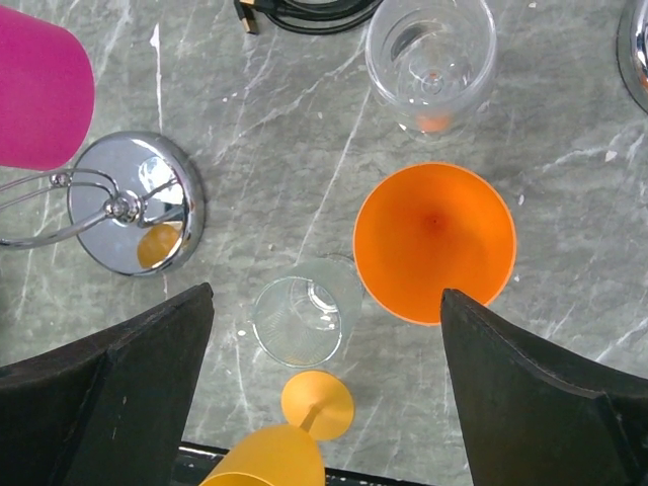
what depth is the surface at [214, 425] at Answer: Roughly 47.4 cm.
Please estimate how far the surface at [265, 417] lies from the surface at [69, 63]. Answer: Roughly 36.3 cm.
Depth reading at the surface at [349, 430]? Answer: Roughly 43.5 cm.
Find the distance between the surface at [580, 396] and the camera. Answer: Roughly 6.1 cm.
How far away does the surface at [409, 337] sit from the point where this was shot? Answer: Roughly 40.5 cm.
What distance is the surface at [69, 63] from the camera at? Answer: Roughly 22.8 cm.
Report the depth value at the surface at [73, 425]. Answer: Roughly 7.5 cm.
Between the surface at [73, 425] and the surface at [580, 396], what's the distance? Answer: Roughly 8.1 cm.
